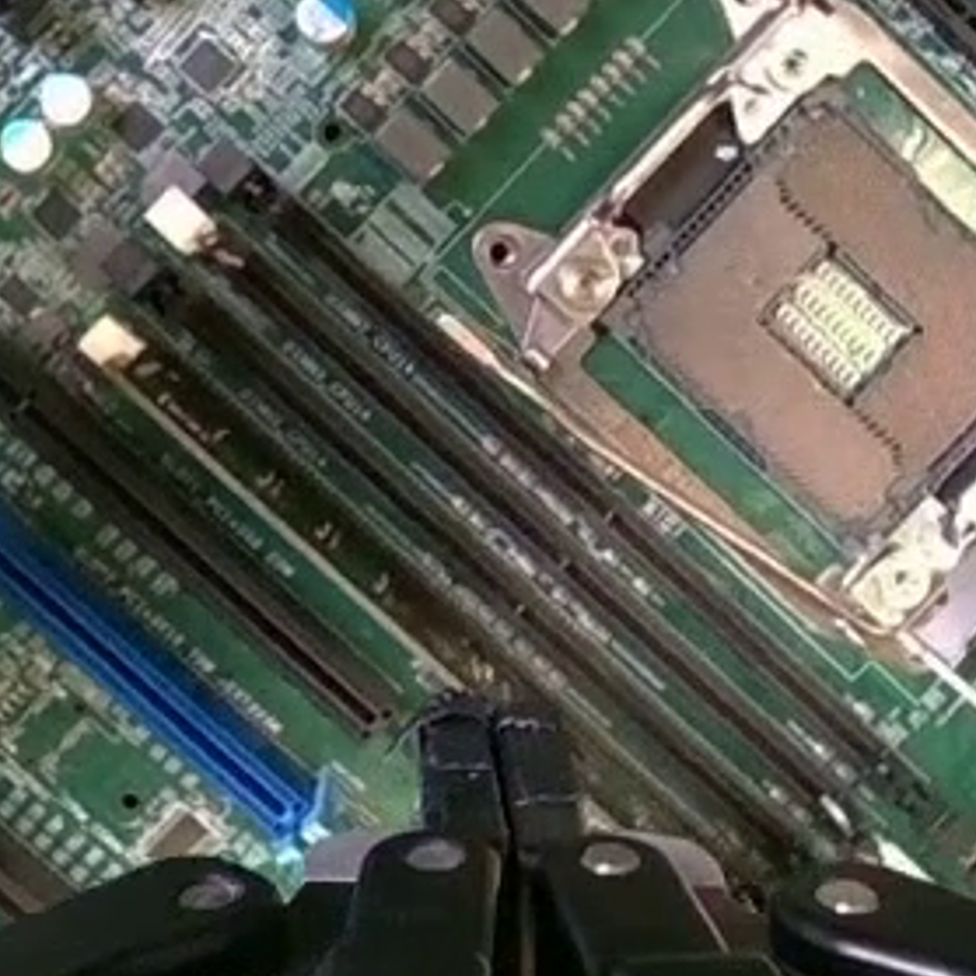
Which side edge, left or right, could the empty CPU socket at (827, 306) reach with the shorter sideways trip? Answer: Right
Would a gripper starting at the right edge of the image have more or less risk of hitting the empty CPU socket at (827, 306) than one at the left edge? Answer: More
